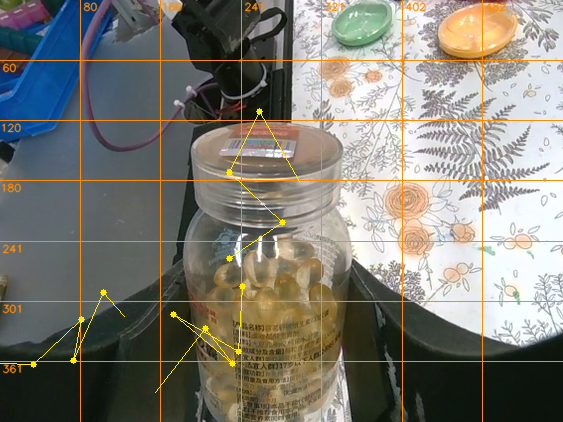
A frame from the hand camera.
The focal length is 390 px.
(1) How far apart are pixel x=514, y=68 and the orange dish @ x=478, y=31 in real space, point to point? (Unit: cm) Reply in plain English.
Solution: Just about 5.9 cm.
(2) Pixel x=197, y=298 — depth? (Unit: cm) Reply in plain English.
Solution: 10.7 cm.
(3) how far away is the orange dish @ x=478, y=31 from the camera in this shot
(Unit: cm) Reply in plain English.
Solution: I'd estimate 41.5 cm.
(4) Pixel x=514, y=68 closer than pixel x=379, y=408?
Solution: No
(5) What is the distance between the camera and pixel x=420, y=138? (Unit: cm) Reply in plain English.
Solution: 38.8 cm or so.
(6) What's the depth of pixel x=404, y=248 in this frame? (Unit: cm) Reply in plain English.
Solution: The depth is 33.8 cm.
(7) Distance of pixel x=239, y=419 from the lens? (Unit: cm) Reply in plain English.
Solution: Pixel x=239, y=419 sits about 11.7 cm away.
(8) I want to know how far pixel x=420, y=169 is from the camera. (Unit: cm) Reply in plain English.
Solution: Depth: 37.1 cm.
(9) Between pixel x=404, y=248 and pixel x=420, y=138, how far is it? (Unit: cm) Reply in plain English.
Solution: The distance is about 12.0 cm.
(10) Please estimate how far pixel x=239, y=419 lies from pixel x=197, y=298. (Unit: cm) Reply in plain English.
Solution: My estimate is 4.2 cm.
